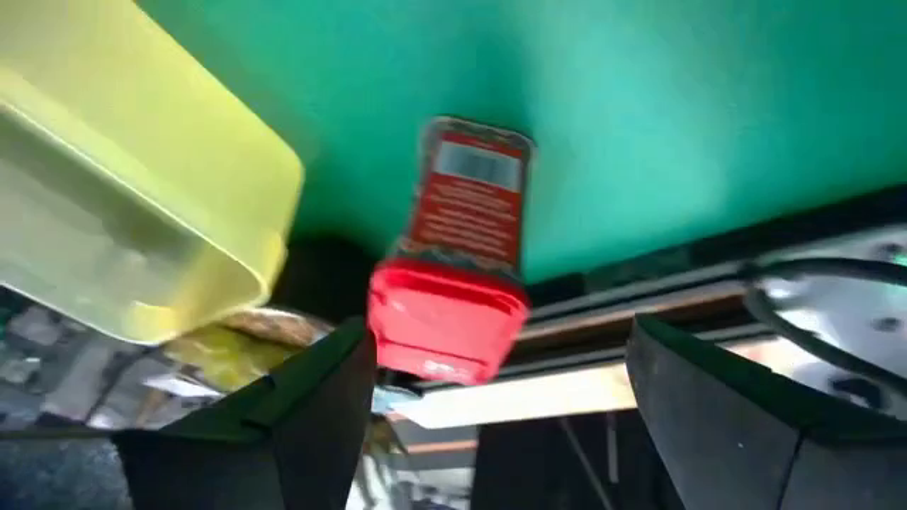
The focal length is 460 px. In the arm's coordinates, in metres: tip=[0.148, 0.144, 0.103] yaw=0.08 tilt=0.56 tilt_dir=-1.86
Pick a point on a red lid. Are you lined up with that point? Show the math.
Red lid: at (448, 312)
Going straight down, the gripper lands at: (543, 107)
Offset right in the picture ≈ -0.018 m
Offset up in the picture ≈ -0.022 m
Picture right, in the arm's axes = (cos(yaw), sin(yaw)) = (cos(0.08), sin(0.08)) = (0.997, 0.080)
Picture up, in the arm's axes = (-sin(yaw), cos(yaw)) = (-0.080, 0.997)
Move = offset right × picture right + offset up × picture up = -0.018 × (0.997, 0.080) + (-0.022) × (-0.080, 0.997) = (-0.016, -0.023) m
Goal = tip + move = (0.148, 0.144) + (-0.016, -0.023) = (0.132, 0.121) m
Length of the move = √((-0.016)² + (-0.023)²) = 0.028 m
Lined up (within 0.02 m)? 0.028 ≥ 0.02, so no
